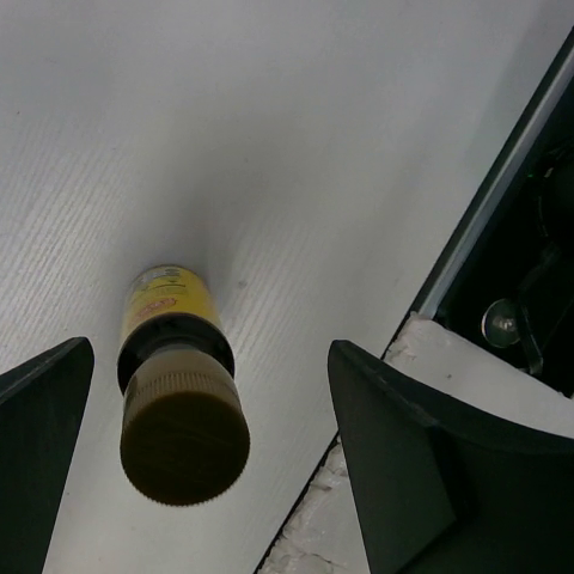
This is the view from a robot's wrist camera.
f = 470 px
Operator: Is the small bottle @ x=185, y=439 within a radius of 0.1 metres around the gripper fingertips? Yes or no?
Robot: yes
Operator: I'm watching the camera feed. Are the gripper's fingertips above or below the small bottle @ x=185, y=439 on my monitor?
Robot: above
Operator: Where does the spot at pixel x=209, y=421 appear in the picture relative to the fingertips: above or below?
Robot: below
